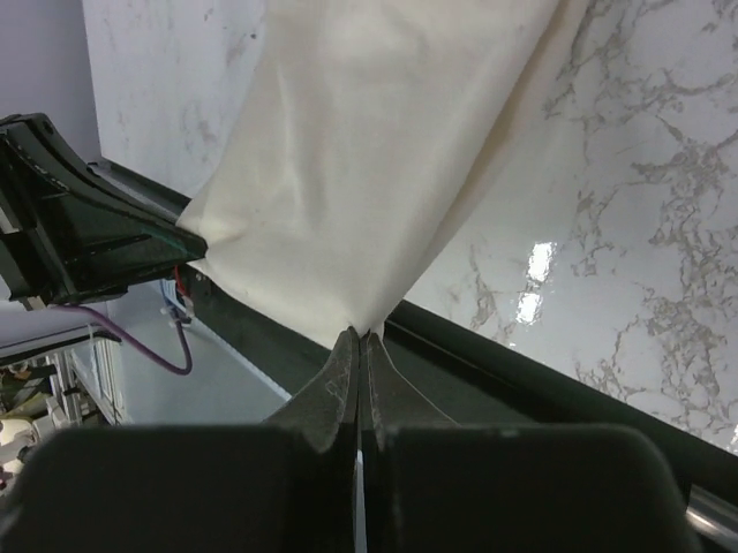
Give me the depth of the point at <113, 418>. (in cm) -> 99.5 cm
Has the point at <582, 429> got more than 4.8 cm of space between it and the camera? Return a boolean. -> false
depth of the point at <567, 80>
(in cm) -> 21.0 cm
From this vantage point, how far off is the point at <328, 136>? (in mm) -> 297 mm
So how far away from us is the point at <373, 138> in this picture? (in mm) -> 282 mm
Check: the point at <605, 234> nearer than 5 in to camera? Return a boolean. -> false
